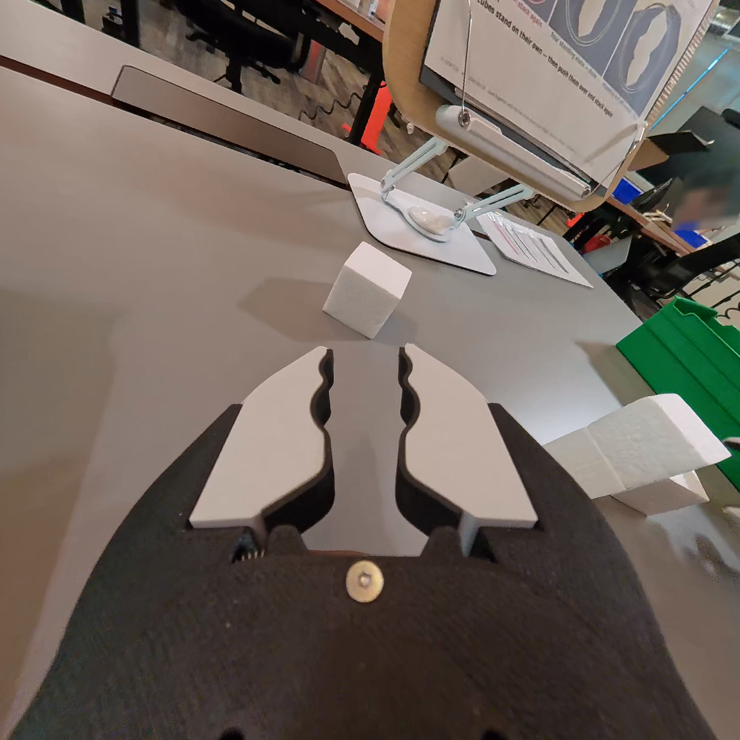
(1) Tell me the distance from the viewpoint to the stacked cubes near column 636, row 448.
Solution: 21.3 cm
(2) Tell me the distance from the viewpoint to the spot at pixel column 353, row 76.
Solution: 417.2 cm
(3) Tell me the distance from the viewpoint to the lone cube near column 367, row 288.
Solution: 23.4 cm
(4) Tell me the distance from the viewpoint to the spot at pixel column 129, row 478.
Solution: 14.1 cm
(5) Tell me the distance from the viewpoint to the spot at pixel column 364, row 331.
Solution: 26.2 cm
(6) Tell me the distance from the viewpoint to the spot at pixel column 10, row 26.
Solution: 29.4 cm
